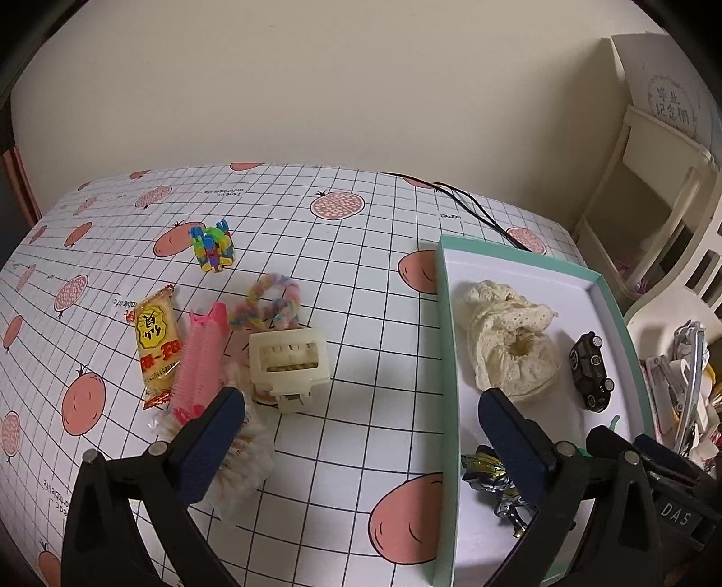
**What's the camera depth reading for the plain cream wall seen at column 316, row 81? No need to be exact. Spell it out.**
thirty-four centimetres

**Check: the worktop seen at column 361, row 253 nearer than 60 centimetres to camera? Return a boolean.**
true

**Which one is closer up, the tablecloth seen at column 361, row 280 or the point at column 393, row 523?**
the point at column 393, row 523

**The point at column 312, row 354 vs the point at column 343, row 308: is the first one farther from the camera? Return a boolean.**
false

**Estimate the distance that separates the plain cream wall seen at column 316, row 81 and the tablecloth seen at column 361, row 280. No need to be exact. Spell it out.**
thirty-six centimetres

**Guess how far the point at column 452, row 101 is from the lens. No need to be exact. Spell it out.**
thirty-three centimetres

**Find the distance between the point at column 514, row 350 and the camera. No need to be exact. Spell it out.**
nineteen centimetres

